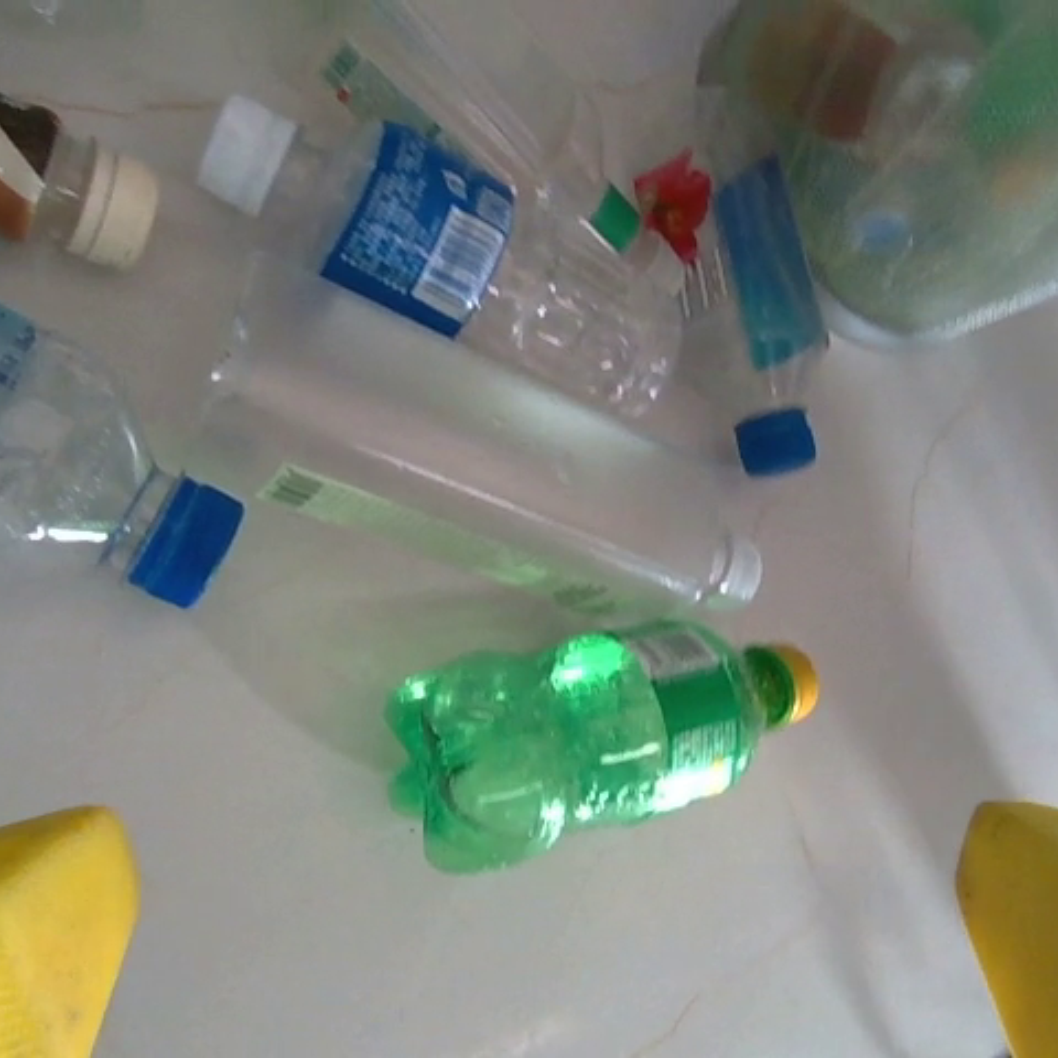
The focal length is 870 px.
> Okay, the bin versus the green bottle: which one's closer to the camera?
the green bottle
> To pick up the green bottle, how wide is it across?
roughly 2.3 inches
> What's the length of the vector from the green bottle at pixel (x=585, y=739) to the bin at pixel (x=970, y=157)?
About 11.0 inches apart.
